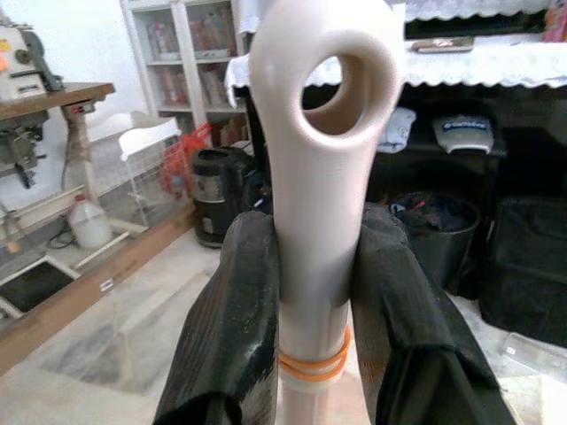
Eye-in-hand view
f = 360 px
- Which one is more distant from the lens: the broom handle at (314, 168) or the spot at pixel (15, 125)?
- The spot at pixel (15, 125), I'd say.
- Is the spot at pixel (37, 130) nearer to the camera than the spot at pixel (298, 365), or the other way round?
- The spot at pixel (298, 365) is closer.
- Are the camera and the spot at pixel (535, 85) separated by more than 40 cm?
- yes
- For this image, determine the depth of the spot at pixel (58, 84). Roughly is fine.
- 120 cm, roughly.
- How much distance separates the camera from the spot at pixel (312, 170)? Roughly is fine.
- 7 cm.
